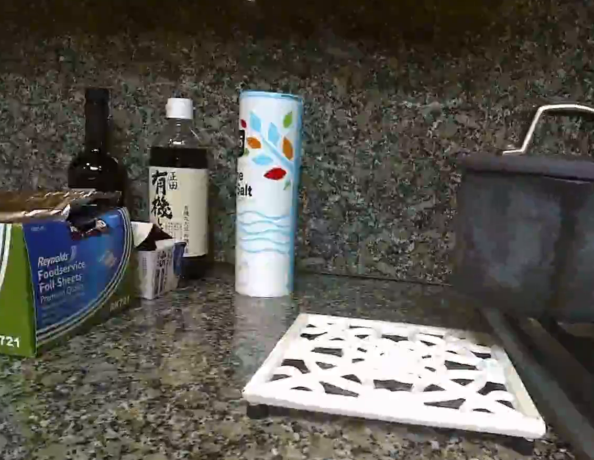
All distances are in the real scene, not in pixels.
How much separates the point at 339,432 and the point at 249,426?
0.052 m

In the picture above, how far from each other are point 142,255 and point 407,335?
27.4 cm

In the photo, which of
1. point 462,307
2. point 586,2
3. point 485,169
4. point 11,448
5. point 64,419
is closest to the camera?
point 11,448

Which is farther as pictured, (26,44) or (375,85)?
(26,44)

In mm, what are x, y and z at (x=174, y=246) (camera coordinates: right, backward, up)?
(-131, -555, -14)

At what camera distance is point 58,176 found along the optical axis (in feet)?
2.399

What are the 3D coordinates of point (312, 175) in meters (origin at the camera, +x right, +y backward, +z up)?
(0.020, -0.684, 0.074)

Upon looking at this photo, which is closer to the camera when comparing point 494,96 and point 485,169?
point 485,169

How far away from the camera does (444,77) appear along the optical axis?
0.648 metres

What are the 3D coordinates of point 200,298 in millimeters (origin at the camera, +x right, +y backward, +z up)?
(-103, -542, -68)

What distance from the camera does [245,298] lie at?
1.814ft

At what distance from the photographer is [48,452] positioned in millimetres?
241

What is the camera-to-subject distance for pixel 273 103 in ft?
1.767

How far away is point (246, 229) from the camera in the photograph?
0.563 meters

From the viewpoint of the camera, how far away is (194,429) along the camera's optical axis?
0.272 meters

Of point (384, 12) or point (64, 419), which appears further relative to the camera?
point (384, 12)

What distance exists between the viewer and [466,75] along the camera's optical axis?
0.643 m

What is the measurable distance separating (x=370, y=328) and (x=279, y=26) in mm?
427

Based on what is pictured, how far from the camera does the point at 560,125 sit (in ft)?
2.076

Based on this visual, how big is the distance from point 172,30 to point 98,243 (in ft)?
1.203

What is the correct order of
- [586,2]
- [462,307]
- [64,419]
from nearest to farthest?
1. [64,419]
2. [462,307]
3. [586,2]

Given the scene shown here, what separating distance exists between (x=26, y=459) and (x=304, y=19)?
58.5cm
